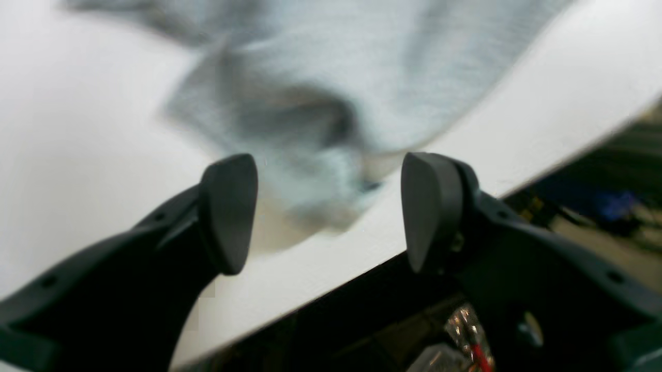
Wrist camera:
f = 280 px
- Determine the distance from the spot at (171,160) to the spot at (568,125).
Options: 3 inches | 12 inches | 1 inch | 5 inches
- 12 inches
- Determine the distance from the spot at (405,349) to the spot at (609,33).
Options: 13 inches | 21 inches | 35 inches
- 21 inches
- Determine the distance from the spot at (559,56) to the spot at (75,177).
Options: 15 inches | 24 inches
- 15 inches
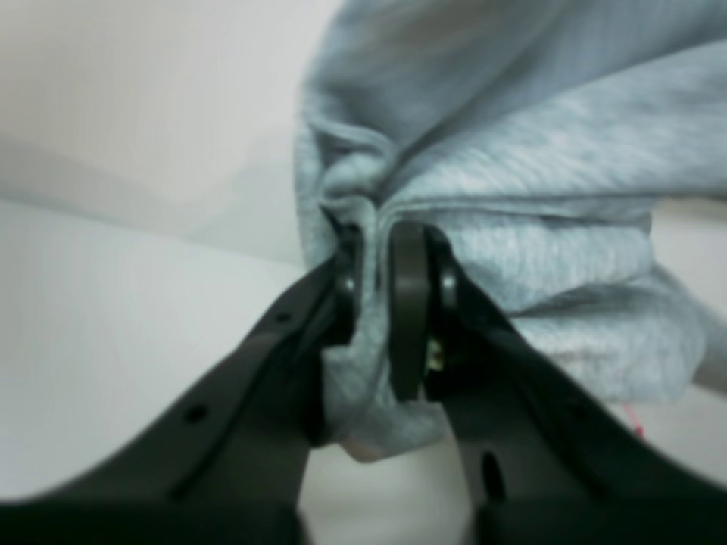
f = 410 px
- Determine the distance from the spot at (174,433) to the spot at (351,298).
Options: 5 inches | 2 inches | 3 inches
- 2 inches
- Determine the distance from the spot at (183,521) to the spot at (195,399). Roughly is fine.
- 1 inch
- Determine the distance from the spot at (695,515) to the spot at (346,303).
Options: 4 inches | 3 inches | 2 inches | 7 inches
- 3 inches
